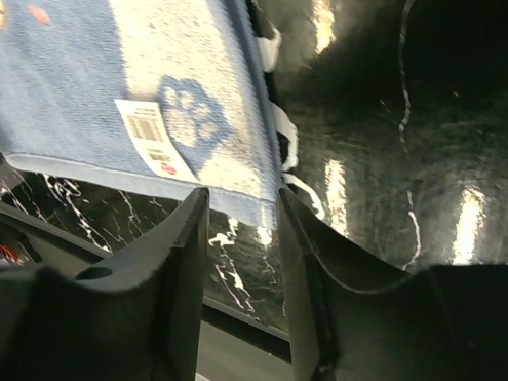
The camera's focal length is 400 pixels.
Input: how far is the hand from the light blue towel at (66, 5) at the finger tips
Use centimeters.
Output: 12.3cm
